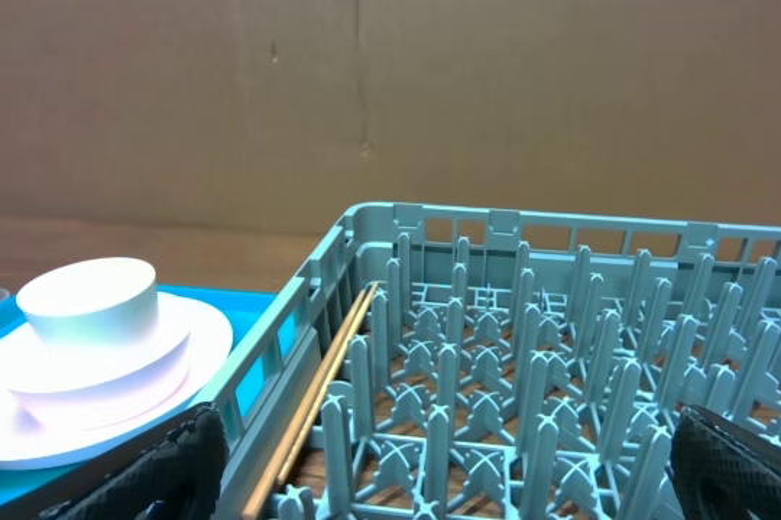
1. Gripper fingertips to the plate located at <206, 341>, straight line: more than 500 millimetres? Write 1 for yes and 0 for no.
0
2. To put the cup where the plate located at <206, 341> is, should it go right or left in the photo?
right
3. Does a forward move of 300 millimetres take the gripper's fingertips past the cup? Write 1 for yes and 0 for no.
1
